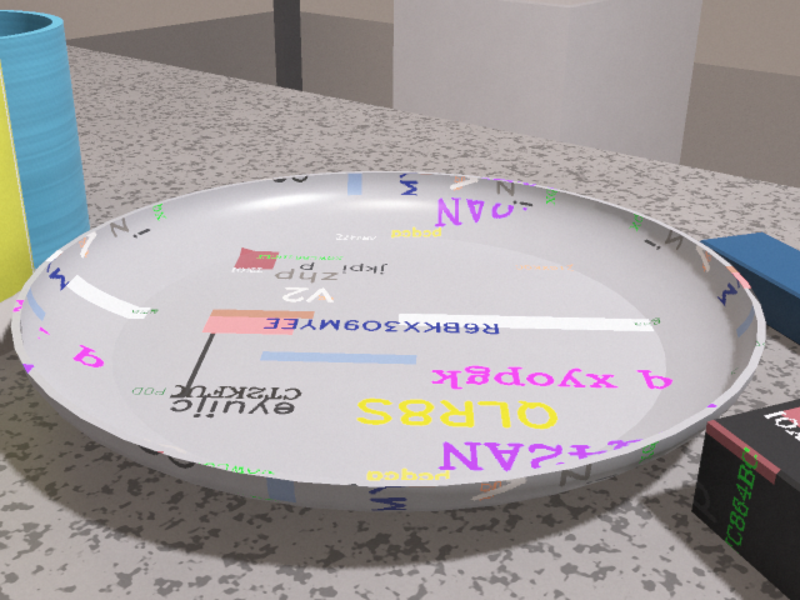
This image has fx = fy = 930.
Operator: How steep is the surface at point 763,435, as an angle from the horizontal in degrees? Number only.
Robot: 0
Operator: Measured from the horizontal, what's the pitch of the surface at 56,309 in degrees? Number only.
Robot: 43
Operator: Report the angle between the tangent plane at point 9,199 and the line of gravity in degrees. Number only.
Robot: 0
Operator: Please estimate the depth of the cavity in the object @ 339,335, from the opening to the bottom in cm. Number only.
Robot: 1.7
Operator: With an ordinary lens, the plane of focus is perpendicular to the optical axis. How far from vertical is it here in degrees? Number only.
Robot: 25
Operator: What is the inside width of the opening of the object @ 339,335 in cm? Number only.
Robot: 18.7
